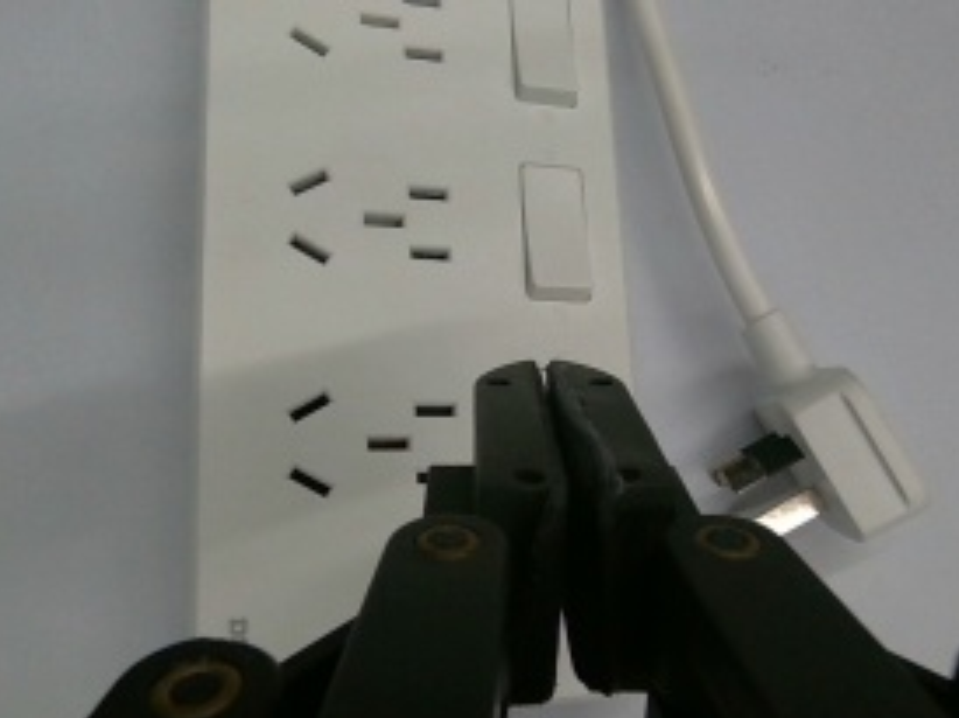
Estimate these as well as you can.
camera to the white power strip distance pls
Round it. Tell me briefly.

Roughly 15 cm from the viewpoint.

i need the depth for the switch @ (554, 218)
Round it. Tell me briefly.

Roughly 16 cm from the viewpoint.

